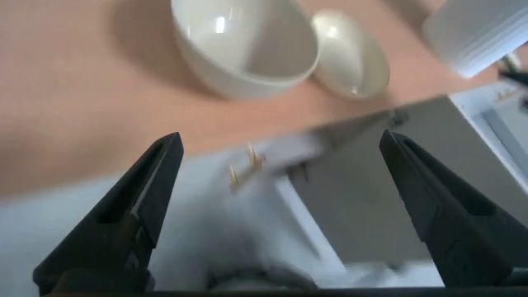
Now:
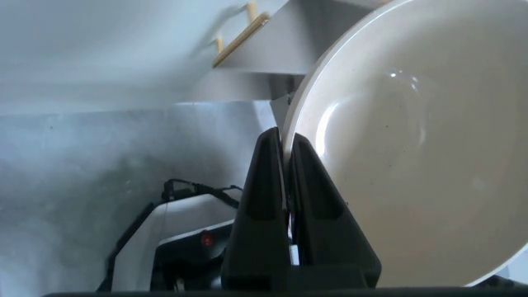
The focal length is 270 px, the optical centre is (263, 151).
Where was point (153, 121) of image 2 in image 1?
[187, 226]
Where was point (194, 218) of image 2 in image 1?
out of view
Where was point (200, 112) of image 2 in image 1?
[226, 206]
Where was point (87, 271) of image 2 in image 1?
out of view
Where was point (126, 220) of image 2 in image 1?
out of view
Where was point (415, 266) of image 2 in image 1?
out of view
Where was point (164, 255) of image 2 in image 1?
out of view
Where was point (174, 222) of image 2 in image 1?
out of view
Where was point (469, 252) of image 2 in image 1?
out of view
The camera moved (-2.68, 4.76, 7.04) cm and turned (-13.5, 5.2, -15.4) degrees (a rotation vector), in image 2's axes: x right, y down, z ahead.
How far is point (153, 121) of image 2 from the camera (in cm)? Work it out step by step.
Match in image 1: (187, 226)
Lens distortion: small
With the camera's turn undone = (187, 226) rotated by (13.5, -5.2, 15.4) degrees = (154, 137)
Disparity in y = 137 − 121 = 16 px
Pixels from centre = 137 − 151 = -14 px
Depth = (focal length × move down − pixels from centre × move ahead) / disparity = (270 × 4.76 − (-14) × 7.04) / 16 = (1285.2 − (-98.56)) / 16 = 1383.76 / 16 = 86.5 cm
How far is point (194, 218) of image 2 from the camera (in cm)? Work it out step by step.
Match in image 1: out of view, so can't triangulate
Depth ≈ 71.5 cm
